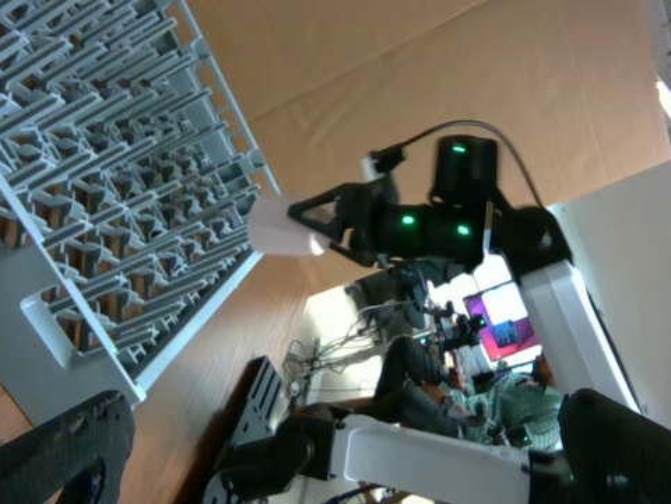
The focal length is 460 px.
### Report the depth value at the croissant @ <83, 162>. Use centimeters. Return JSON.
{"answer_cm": null}

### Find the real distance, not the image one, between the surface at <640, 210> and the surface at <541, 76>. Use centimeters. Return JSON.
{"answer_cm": 316.3}

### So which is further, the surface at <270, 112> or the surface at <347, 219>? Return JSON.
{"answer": "surface at <270, 112>"}

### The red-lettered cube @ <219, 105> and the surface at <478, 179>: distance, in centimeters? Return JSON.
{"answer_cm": null}

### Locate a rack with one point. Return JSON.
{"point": [81, 184]}

